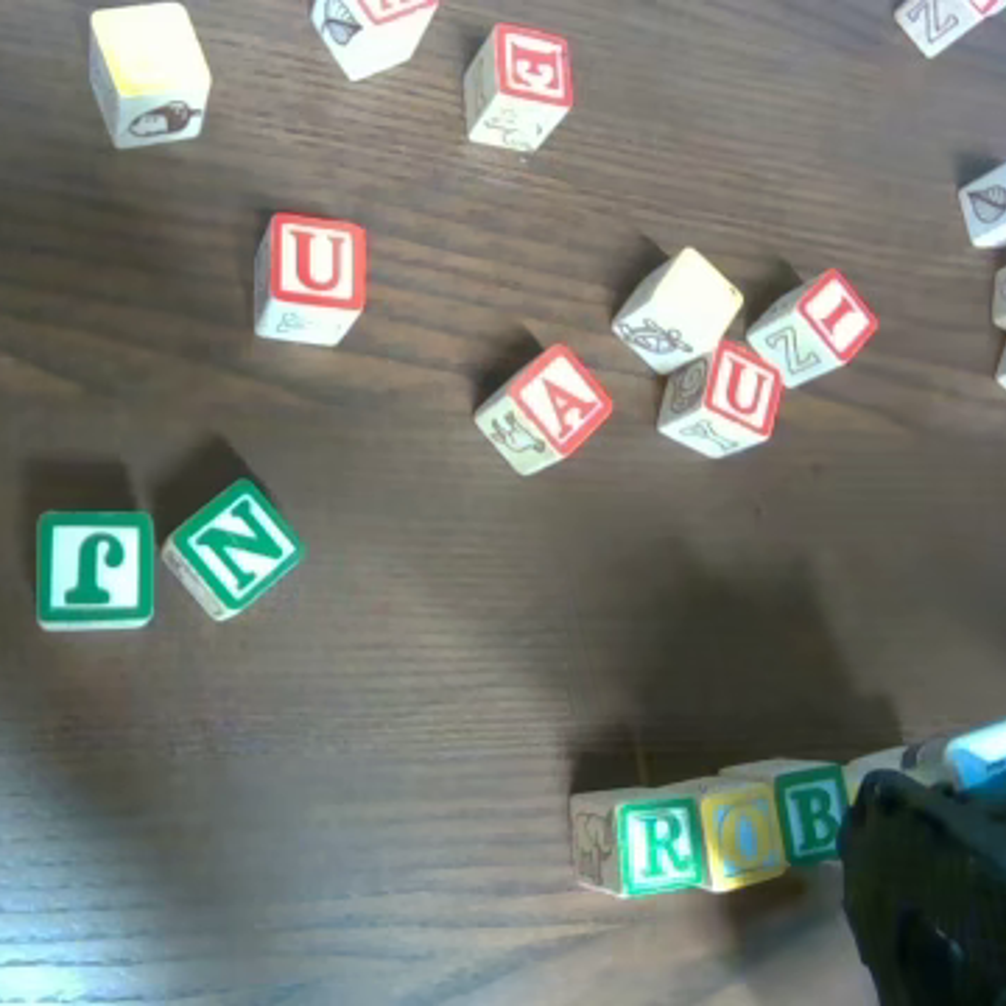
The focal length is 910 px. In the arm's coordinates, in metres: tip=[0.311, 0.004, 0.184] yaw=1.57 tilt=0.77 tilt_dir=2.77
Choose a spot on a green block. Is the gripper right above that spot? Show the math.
Green block: pixel (93, 546)
Spot straight below the gripper: (178, 764)
Error right in the picture ≈ -0.031 m
Error up in the picture ≈ 0.058 m
Picture right, in the arm's axes = (cos(yaw), sin(yaw)) = (cos(1.57), sin(1.57)) = (0.001, 1.000)
Picture up, in the arm's axes = (-sin(yaw), cos(yaw)) = (-1.000, 0.001)
Move = error right · picture right + error up · picture up = -0.031 · (0.001, 1.000) + 0.058 · (-1.000, 0.001) = (-0.058, -0.031) m
Target = tip + move = (0.311, 0.004) + (-0.058, -0.031) = (0.253, -0.027) m
Distance to move = √((-0.058)² + (-0.031)²) = 0.066 m
Lined up (within 0.02 m)? 0.066 ≥ 0.02, so no
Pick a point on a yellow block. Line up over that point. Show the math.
Yellow block: pixel (149, 46)
Spot straight below the gripper: (178, 764)
Error right in the picture ≈ -0.028 m
Error up in the picture ≈ 0.217 m
Picture right, in the arm's axes = (cos(yaw), sin(yaw)) = (cos(1.57), sin(1.57)) = (0.001, 1.000)
Picture up, in the arm's axes = (-sin(yaw), cos(yaw)) = (-1.000, 0.001)
Move = error right · picture right + error up · picture up = -0.028 · (0.001, 1.000) + 0.217 · (-1.000, 0.001) = (-0.217, -0.028) m
Target = tip + move = (0.311, 0.004) + (-0.217, -0.028) = (0.094, -0.024) m
Distance to move = √((-0.217)² + (-0.028)²) = 0.219 m
Lined up before moving (within 0.02 m)? 0.219 ≥ 0.02, so no
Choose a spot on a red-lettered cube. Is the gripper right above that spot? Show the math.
Red-lettered cube: pixel (311, 275)
Spot straight below the gripper: (178, 764)
Error right in the picture ≈ 0.027 m
Error up in the picture ≈ 0.149 m
Picture right, in the arm's axes = (cos(yaw), sin(yaw)) = (cos(1.57), sin(1.57)) = (0.001, 1.000)
Picture up, in the arm's axes = (-sin(yaw), cos(yaw)) = (-1.000, 0.001)
Move = error right · picture right + error up · picture up = 0.027 · (0.001, 1.000) + 0.149 · (-1.000, 0.001) = (-0.149, 0.027) m
Target = tip + move = (0.311, 0.004) + (-0.149, 0.027) = (0.162, 0.031) m
Distance to move = √((-0.149)² + 0.027²) = 0.151 m
Lined up (within 0.02 m)? 0.151 ≥ 0.02, so no
